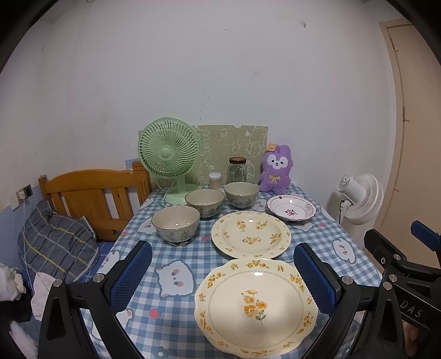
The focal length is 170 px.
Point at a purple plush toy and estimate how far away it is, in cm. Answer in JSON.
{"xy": [275, 168], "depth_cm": 69.0}
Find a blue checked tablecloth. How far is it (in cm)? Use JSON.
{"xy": [176, 260], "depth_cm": 37.4}
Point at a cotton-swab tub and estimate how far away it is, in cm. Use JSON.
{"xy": [215, 179], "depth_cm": 72.3}
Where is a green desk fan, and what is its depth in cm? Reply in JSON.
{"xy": [169, 154], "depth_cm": 51.8}
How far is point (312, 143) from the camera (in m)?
0.755
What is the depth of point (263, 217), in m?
0.494
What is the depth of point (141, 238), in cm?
44.0
